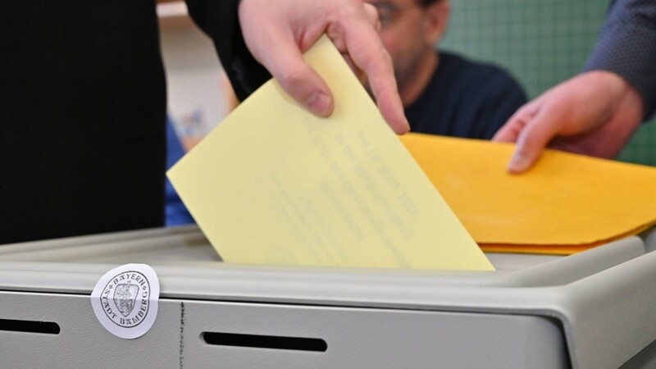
Grasp planning: width of the yellow ballot paper near 320,184? Answer in a sentence.
Answer:
The physical width of the yellow ballot paper near 320,184 comes out to 15.2 cm.
Grasp planning: width of the white round sticker? Answer in a sentence.
Answer:
The physical width of the white round sticker comes out to 4.7 cm.
Is the yellow ballot paper near 320,184 nearer the camera than the ventilation slot near 265,342, or is it the reverse? Answer in a sentence.
Answer:
Comparing the yellow ballot paper near 320,184 with the ventilation slot near 265,342, the nearer to the camera is the ventilation slot.
Please, the length of the yellow ballot paper near 320,184? Answer in a sentence.
Answer:
The estimate for the length of the yellow ballot paper near 320,184 is 23.9 cm.
How big is the ventilation slot near 265,342 along its longest side? Answer in a sentence.
Answer:
Physically, the ventilation slot near 265,342 is about 7.9 cm in length.
Report the depth value at the white round sticker. Answer in a sentence.
Answer:
The scene depth at the white round sticker is 76.6 cm.
